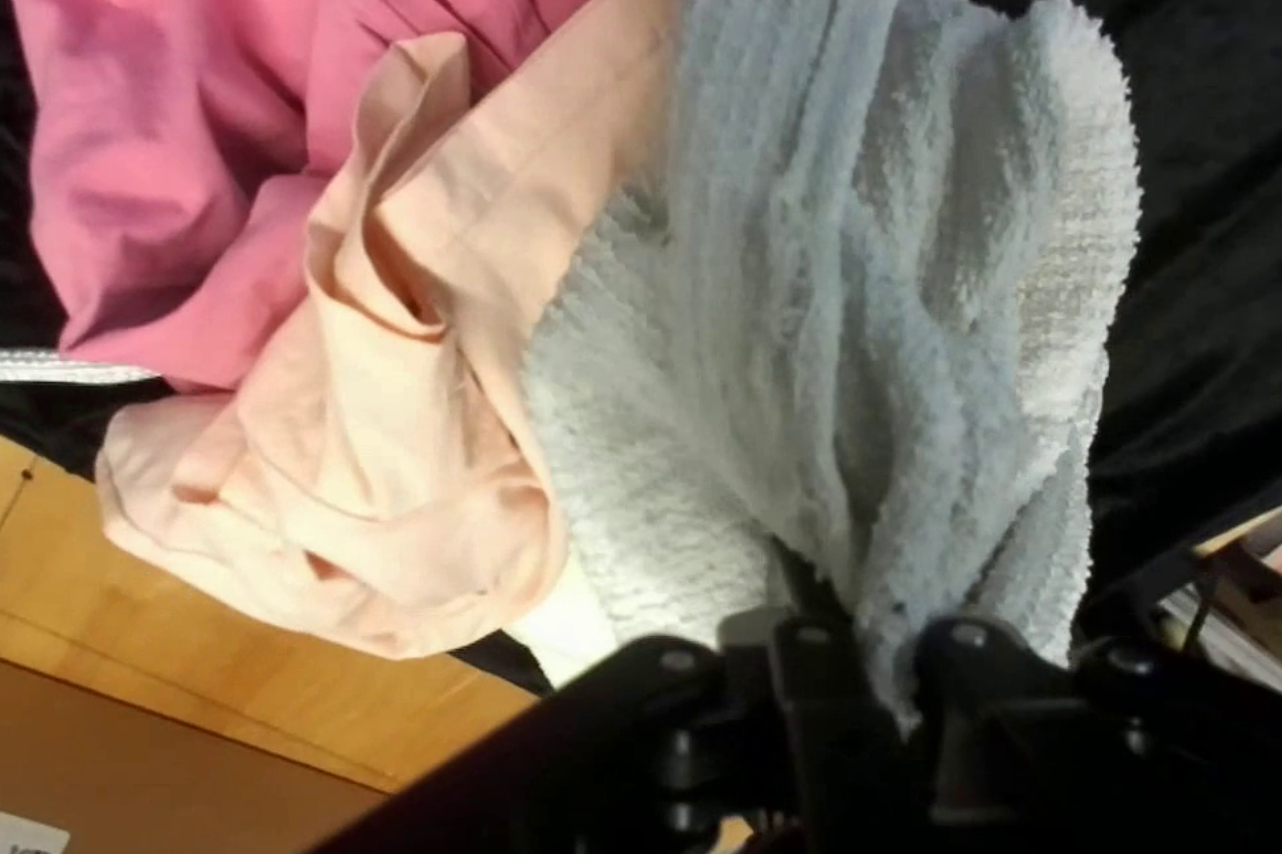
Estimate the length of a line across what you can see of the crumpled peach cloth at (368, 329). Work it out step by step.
True size ≈ 20.2 cm
Endpoints: (306, 634), (430, 34)
Size in the image = √((430 - 306)² + (634 - 34)²) = 613 px
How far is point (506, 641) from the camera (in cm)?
50.9
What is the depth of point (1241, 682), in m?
0.116
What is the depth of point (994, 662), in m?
0.121
